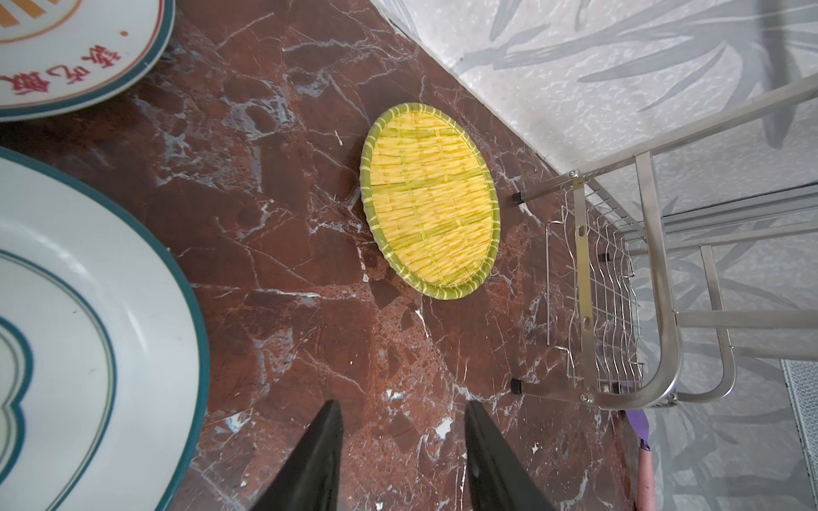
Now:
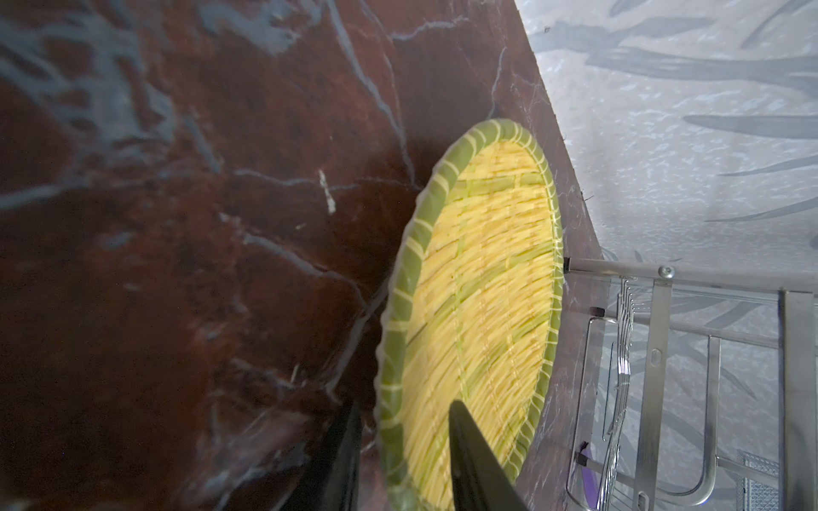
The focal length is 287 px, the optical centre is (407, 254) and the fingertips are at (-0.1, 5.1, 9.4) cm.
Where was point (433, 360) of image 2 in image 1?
[395, 205]
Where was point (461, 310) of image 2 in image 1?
[412, 193]
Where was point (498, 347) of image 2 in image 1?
[449, 224]
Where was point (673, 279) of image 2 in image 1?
[579, 177]
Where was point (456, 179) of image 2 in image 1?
[387, 125]
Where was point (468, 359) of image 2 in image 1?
[424, 221]
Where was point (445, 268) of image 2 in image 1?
[394, 166]
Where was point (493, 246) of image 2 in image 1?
[430, 167]
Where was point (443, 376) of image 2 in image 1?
[404, 217]
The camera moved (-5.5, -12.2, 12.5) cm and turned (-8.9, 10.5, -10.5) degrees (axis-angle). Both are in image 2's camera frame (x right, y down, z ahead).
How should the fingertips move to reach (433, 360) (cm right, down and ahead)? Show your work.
Same point in image 1: (395, 205)
Lens distortion: small
Corrected for the turn = (395, 205) rotated by (8.9, -10.5, 10.5) degrees = (354, 149)
Shift in y = 149 - 360 = -211 px
Pixels from centre = 149 - 254 = -105 px
Depth = (focal length * move down - pixels from centre * move ahead) / shift = (287 * (-12.2) - (-105) * 12.5) / (-211) = (-3501.4 - (-1312.5)) / (-211) = -2188.9 / (-211) = 10.4 cm
Right of the camera ≈ 1.0 cm
Down from the camera ≈ 3.6 cm
Offset = (right, down, depth) - fingertips = (1.0, 3.6, 10.4) - (-0.1, 5.1, 9.4) = (1.1, -1.5, 1.0) cm
Would closing now pinch that exact spot? no
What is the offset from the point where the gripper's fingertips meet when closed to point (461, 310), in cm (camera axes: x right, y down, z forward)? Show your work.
Same point in image 1: (412, 193)
Lens distortion: small
Corrected for the turn = (412, 193) rotated by (8.9, -10.5, 10.5) degrees = (374, 141)
Shift in y = 141 - 310 = -169 px
Pixels from centre = 141 - 254 = -113 px
Depth = (focal length * move down - pixels from centre * move ahead) / shift = (287 * (-12.2) - (-113) * 12.5) / (-169) = (-3501.4 - (-1412.5)) / (-169) = -2088.9 / (-169) = 12.4 cm
Right of the camera = (x - centre x) * depth / focal length = (461 - 407) * 12.4 / 287 = 2.3 cm
Down from the camera = (y - centre y) * depth / focal length = (310 - 254) * 12.4 / 287 = 2.4 cm
Offset = (right, down, depth) - fingertips = (2.3, 2.4, 12.4) - (-0.1, 5.1, 9.4) = (2.4, -2.7, 3.0) cm
Would closing now pinch that exact spot? no
